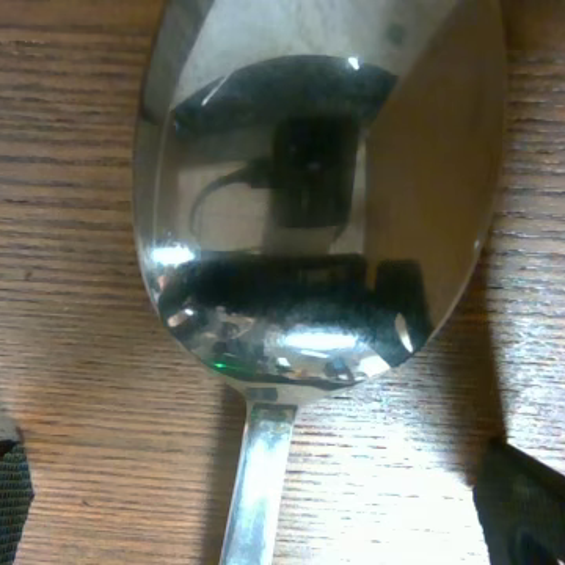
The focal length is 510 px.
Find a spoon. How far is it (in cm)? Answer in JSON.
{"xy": [319, 131], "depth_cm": 6.1}
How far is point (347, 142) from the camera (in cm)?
6.2
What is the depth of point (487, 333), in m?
0.08
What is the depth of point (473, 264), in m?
0.07
